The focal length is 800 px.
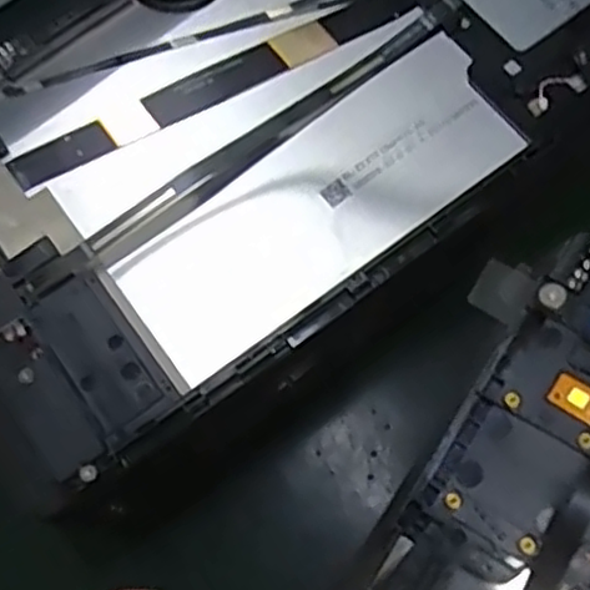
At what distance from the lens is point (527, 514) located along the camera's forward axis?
13.5cm

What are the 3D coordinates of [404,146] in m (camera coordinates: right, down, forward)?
(0.035, -0.046, 0.254)

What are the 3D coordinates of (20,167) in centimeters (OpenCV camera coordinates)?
(-8.9, -4.1, 26.8)

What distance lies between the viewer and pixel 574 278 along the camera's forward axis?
14.8cm

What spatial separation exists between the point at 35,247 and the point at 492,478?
170mm

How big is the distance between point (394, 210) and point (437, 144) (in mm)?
27

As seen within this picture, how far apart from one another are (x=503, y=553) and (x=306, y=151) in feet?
0.530

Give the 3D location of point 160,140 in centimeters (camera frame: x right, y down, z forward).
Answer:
(-4.4, -5.0, 26.8)

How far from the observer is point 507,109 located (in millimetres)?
253

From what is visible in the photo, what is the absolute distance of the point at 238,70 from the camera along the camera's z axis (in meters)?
0.275

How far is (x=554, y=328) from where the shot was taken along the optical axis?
0.147m

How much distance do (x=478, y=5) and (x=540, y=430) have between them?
6.87 inches

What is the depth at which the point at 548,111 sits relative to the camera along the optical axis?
24.9cm

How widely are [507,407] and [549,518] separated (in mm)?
21

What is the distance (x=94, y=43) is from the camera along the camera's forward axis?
0.933 ft

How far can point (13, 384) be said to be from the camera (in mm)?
238

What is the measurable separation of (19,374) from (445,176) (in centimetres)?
14.1

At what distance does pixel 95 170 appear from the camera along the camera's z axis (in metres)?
0.267
